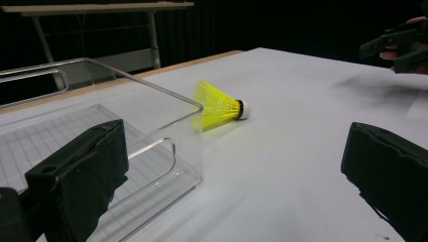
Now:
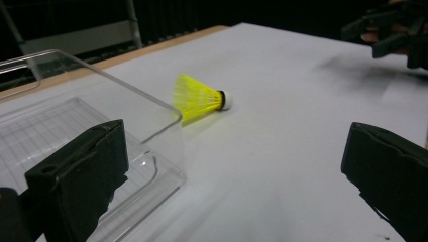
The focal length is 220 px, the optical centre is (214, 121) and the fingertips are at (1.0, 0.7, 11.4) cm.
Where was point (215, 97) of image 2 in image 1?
[234, 105]
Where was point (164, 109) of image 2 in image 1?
[185, 104]
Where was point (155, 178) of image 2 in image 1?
[170, 177]
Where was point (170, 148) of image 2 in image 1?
[187, 150]
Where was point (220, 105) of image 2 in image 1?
[238, 114]
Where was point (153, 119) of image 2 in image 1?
[173, 117]
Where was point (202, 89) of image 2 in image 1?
[221, 96]
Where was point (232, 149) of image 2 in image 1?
[250, 155]
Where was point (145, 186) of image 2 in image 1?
[159, 183]
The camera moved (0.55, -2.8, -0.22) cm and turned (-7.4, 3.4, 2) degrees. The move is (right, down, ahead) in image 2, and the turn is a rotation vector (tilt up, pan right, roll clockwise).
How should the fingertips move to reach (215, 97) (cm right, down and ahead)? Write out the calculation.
Same point in image 1: (234, 105)
Lens distortion: small
With the camera's turn undone = (234, 105) rotated by (7.4, -3.4, -2) degrees = (220, 76)
Parallax in y = 76 − 97 = -21 px
Pixels from centre = 76 − 121 = -45 px
Depth = (focal length × move down − pixels from centre × move ahead) ÷ parallax = (220 × (-2.8) − (-45) × (-0.22)) ÷ (-21) = (-616 − 9.9) ÷ (-21) = -625.9 ÷ (-21) = 29.8 cm
Right of the camera = (x − centre x) × depth ÷ focal length = (215 − 214) × 29.8 ÷ 220 = 0.1 cm
Down from the camera = (y − centre y) × depth ÷ focal length = (97 − 121) × 29.8 ÷ 220 = -3.3 cm
Offset = (right, down, depth) − fingertips = (0.1, -3.3, 29.8) − (1.0, 0.7, 11.4) = (-0.9, -4.0, 18.4) cm
Between the fingers? no
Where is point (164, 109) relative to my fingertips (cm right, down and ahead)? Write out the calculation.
Same point in image 1: (185, 104)
Lens distortion: small
With the camera's turn undone = (185, 104) rotated by (7.4, -3.4, -2) degrees = (170, 76)
Parallax in y = 76 − 109 = -33 px
Pixels from centre = 76 − 121 = -45 px
Depth = (focal length × move down − pixels from centre × move ahead) ÷ parallax = (220 × (-2.8) − (-45) × (-0.22)) ÷ (-33) = (-616 − 9.9) ÷ (-33) = -625.9 ÷ (-33) = 19.0 cm
Right of the camera = (x − centre x) × depth ÷ focal length = (164 − 214) × 19.0 ÷ 220 = -4.3 cm
Down from the camera = (y − centre y) × depth ÷ focal length = (109 − 121) × 19.0 ÷ 220 = -1.0 cm
Offset = (right, down, depth) − fingertips = (-4.3, -1.0, 19.0) − (1.0, 0.7, 11.4) = (-5.3, -1.7, 7.6) cm
Between the fingers? no
